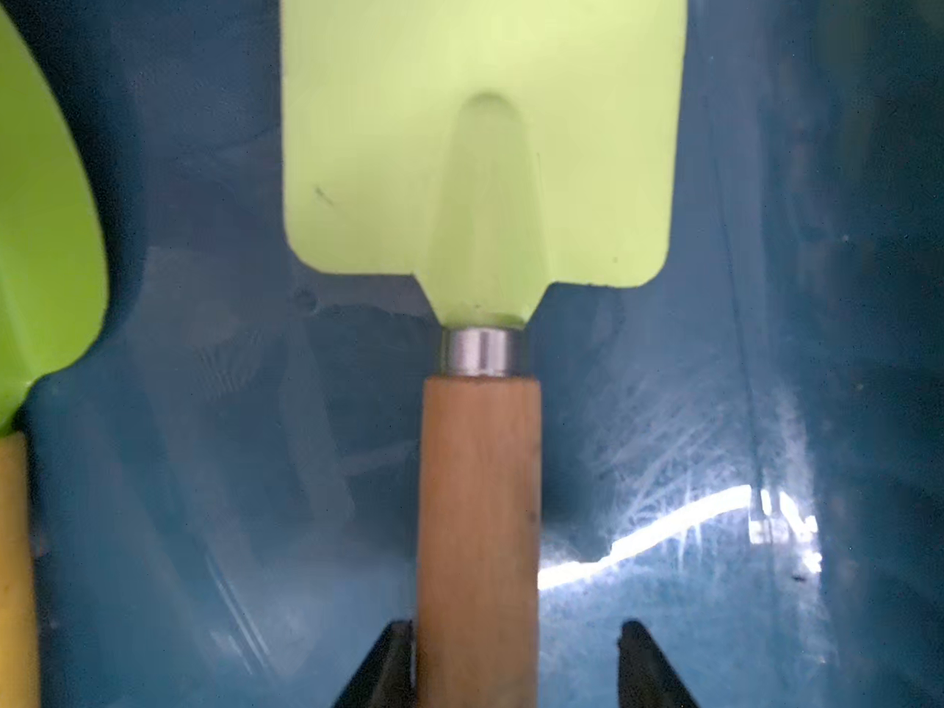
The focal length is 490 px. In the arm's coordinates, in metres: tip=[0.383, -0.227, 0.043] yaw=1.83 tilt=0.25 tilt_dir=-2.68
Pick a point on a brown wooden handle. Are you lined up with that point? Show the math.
Brown wooden handle: at (479, 506)
Where the gripper would land: (523, 604)
Gap right in the picture ≈ -0.007 m
Gap up in the picture ≈ 0.023 m
Picture right, in the arm's axes = (cos(yaw), sin(yaw)) = (cos(1.83), sin(1.83)) = (-0.256, 0.967)
Picture up, in the arm's axes = (-sin(yaw), cos(yaw)) = (-0.967, -0.256)
Move = gap right × picture right + gap up × picture up = -0.007 × (-0.256, 0.967) + 0.023 × (-0.967, -0.256) = (-0.020, -0.013) m
Goal = tip + move = (0.383, -0.227) + (-0.020, -0.013) = (0.363, -0.240) m
Length of the move = √((-0.020)² + (-0.013)²) = 0.024 m
Lined up (within 0.02 m)? 0.024 ≥ 0.02, so no
